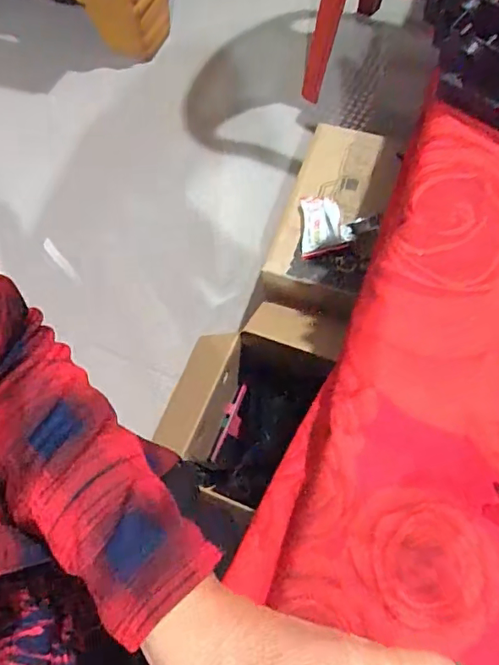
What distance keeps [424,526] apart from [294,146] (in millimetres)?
1153

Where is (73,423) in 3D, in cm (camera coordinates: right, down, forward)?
(-9.2, 4.7, 26.4)

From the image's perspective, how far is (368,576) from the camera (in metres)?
0.320

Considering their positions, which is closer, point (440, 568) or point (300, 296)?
point (440, 568)

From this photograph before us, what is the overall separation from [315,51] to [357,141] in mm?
570

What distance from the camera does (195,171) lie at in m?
1.357

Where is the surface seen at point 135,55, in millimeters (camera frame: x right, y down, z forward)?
(-355, -863, 1577)

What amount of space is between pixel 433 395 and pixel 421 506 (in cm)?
8.0

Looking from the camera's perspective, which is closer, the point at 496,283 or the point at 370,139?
the point at 496,283

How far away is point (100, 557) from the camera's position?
0.231 m

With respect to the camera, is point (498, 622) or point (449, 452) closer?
point (498, 622)

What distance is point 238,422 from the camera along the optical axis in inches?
33.41

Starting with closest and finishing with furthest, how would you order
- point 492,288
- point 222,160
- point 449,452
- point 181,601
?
point 181,601 < point 449,452 < point 492,288 < point 222,160

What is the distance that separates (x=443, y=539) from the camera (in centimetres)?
32.8

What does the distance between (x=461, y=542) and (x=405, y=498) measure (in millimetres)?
42

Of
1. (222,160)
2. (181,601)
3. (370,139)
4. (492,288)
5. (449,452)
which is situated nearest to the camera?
(181,601)

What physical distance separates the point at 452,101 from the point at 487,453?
0.336m

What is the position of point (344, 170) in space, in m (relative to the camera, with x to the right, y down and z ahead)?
(0.168, -0.286, 0.894)

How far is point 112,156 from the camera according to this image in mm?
1505

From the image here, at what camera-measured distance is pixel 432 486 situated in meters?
0.342

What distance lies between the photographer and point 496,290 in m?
0.408

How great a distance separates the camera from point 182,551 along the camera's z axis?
23.3 cm

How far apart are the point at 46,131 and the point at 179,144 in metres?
0.427
